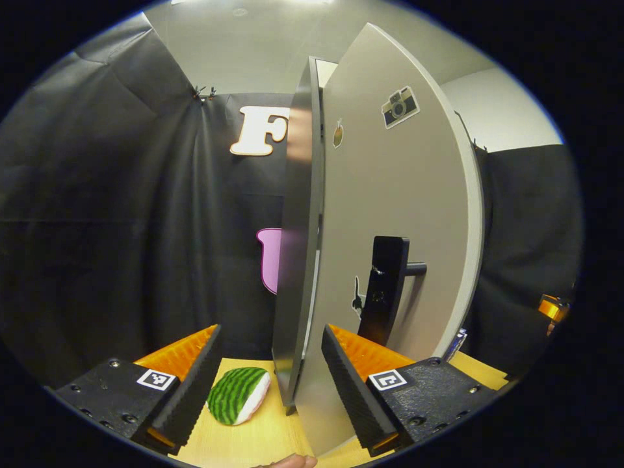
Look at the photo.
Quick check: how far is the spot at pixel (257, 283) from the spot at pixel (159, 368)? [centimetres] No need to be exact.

74 centimetres.

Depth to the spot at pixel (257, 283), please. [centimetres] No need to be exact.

77 centimetres.

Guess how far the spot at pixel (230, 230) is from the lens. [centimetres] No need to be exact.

73 centimetres.

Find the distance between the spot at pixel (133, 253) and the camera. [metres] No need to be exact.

0.35 metres.

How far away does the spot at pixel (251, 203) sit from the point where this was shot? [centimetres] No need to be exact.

76 centimetres.

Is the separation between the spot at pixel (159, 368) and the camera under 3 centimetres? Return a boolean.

False

